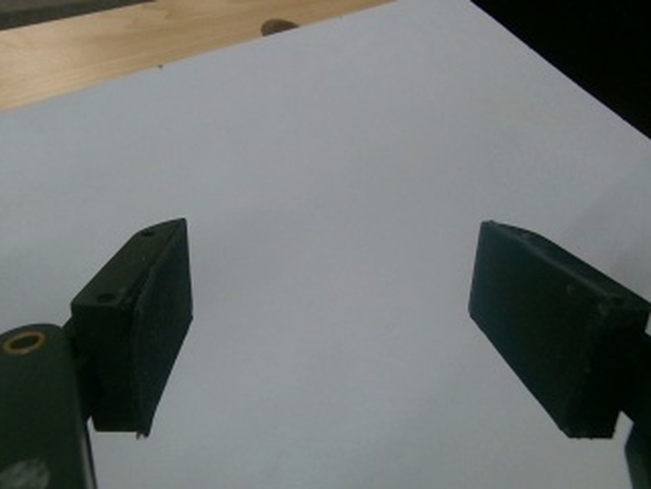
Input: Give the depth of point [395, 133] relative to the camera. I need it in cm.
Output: 36.7 centimeters
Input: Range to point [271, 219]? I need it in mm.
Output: 283 millimeters
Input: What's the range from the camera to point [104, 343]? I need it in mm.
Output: 66 millimeters
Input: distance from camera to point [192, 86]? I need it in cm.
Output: 32.5 centimeters
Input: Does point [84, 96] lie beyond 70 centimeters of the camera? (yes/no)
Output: no
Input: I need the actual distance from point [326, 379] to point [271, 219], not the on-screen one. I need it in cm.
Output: 10.6 centimeters
